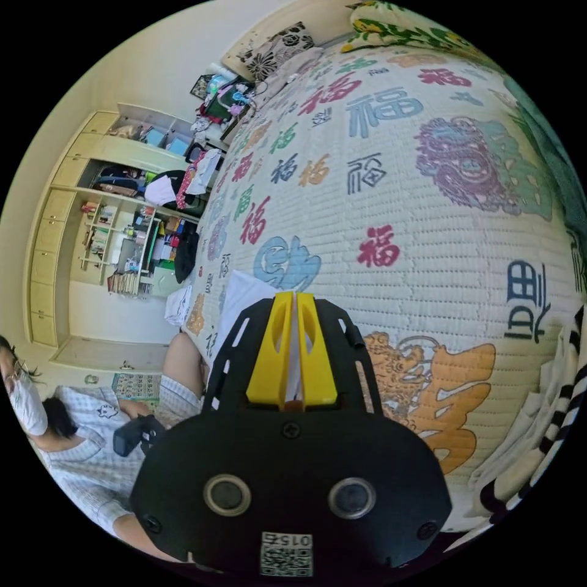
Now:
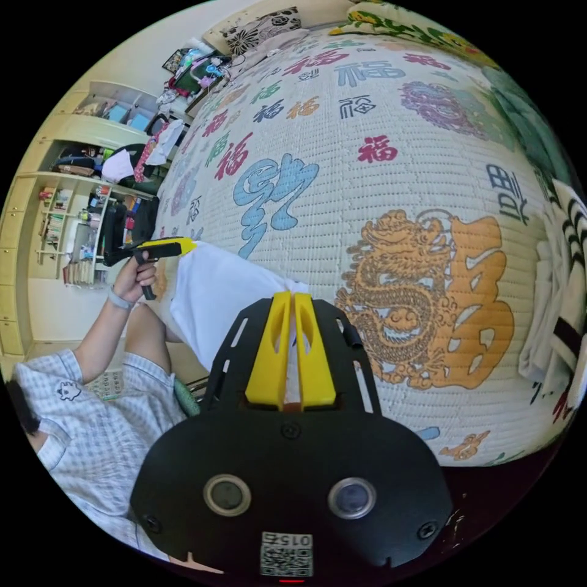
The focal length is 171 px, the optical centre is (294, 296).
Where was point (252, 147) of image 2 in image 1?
[269, 217]
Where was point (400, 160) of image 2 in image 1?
[399, 266]
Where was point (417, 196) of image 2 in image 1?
[406, 318]
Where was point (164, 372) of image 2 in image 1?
[196, 397]
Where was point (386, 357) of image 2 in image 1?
hidden
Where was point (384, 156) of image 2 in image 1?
[384, 259]
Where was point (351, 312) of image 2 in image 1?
hidden
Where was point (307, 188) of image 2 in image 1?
[310, 285]
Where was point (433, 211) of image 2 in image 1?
[418, 338]
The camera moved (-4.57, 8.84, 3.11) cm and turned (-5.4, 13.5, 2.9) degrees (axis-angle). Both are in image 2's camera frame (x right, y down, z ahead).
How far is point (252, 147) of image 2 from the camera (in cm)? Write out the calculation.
Match in image 1: (269, 217)
Lens distortion: too large to triangulate
Estimated depth ≈ 22.2 cm
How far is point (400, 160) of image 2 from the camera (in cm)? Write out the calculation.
Match in image 1: (399, 266)
Lens distortion: too large to triangulate
Estimated depth ≈ 11.5 cm
